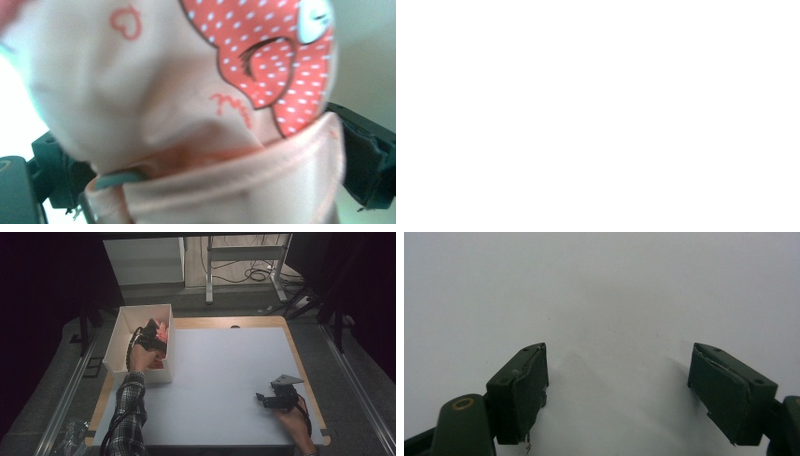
Operator: the depth at pixel (x=367, y=112)?
Robot: Around 14.5 cm.
Operator: i need the depth for pixel (x=383, y=76)
Robot: 14.4 cm.
Operator: Looking at this photo, what's the depth of pixel (x=385, y=33)?
Robot: 14.1 cm.
Operator: How far away from the viewer does pixel (x=356, y=76) sit?
Robot: Somewhere near 14.3 cm.
Operator: distance from camera to pixel (x=376, y=72)?
Robot: 14.4 cm from the camera.
Operator: From the viewpoint of this shot, is pixel (x=384, y=15) under 30 cm away? Answer yes or no.
Robot: Yes.
Operator: What is the distance between the camera and pixel (x=346, y=80)?
Robot: 14.3 cm.
Operator: how far away is pixel (x=356, y=76) from pixel (x=367, y=112)
Robot: I get 2.8 cm.
